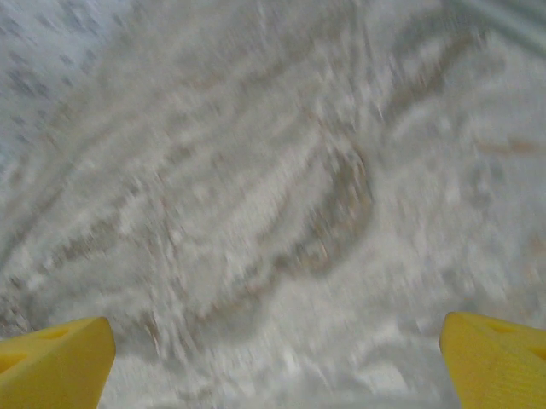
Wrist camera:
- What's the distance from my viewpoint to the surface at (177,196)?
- About 346 mm.
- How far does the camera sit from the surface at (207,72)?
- About 361 mm.
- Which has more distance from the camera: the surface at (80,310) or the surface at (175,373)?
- The surface at (80,310).
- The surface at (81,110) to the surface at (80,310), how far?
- About 261 mm.
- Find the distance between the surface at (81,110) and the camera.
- About 445 mm.
